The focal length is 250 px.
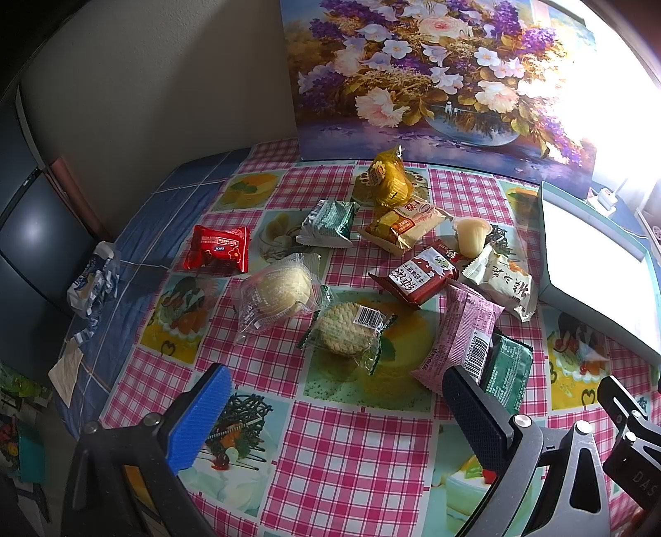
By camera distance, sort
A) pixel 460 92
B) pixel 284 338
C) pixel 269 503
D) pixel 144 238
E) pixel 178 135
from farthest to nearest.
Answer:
pixel 178 135, pixel 144 238, pixel 460 92, pixel 284 338, pixel 269 503

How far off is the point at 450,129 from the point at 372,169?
169 millimetres

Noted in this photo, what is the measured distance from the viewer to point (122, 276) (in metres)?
0.352

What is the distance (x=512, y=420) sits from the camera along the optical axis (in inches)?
2.41

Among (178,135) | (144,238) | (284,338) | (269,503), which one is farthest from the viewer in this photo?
(178,135)

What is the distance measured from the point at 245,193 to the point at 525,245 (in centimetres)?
44.6

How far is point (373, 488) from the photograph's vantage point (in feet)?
0.513

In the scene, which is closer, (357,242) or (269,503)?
(269,503)

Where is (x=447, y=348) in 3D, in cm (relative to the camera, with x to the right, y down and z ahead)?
(8.9, 4.6, 18.3)

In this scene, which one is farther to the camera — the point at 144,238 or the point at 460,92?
the point at 144,238

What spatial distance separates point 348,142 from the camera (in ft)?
1.276

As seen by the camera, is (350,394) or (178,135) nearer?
(350,394)

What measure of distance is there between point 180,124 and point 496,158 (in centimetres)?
75.4

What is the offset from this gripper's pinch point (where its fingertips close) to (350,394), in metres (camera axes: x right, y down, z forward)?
(0.014, 0.055, 0.077)

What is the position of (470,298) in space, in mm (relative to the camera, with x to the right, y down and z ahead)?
(119, 7, 200)

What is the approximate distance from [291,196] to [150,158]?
0.641 meters

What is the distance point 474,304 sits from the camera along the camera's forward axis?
0.195m

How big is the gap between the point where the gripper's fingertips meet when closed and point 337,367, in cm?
9.9

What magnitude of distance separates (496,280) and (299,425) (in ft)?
0.773

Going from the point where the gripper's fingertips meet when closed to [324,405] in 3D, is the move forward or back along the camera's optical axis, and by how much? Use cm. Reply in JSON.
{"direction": "forward", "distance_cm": 7.4}

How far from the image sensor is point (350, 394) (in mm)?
208

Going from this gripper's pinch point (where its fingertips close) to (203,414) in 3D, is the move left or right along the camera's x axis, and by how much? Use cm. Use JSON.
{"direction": "left", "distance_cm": 4.8}

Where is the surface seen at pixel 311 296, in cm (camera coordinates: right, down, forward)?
(-2.2, 0.6, 24.3)

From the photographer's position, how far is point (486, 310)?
0.626 feet

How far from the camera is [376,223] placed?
270mm

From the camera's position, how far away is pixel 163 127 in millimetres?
493

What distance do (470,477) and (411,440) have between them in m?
0.066
